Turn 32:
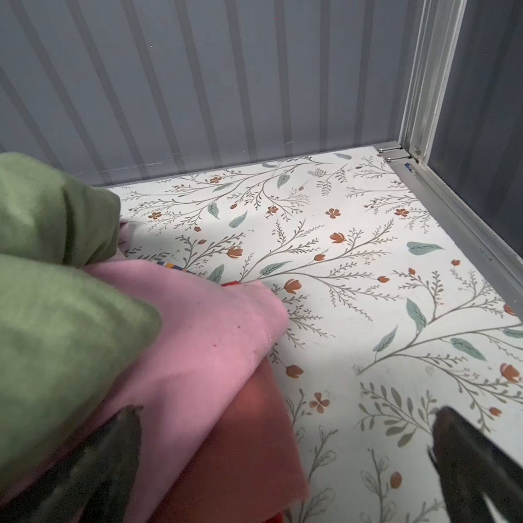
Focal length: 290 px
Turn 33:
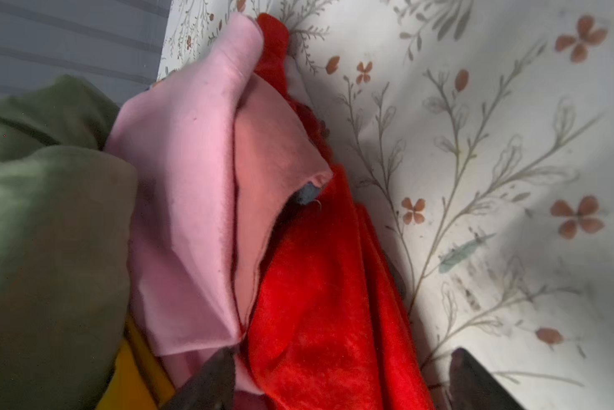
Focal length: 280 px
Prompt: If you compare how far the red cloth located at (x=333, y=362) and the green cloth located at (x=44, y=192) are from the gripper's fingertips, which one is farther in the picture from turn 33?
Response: the green cloth

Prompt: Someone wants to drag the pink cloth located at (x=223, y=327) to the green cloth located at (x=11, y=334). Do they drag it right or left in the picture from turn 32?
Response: left

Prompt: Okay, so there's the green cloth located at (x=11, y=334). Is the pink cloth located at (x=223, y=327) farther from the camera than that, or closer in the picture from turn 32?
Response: farther

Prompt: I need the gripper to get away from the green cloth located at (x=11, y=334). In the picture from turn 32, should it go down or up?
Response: down

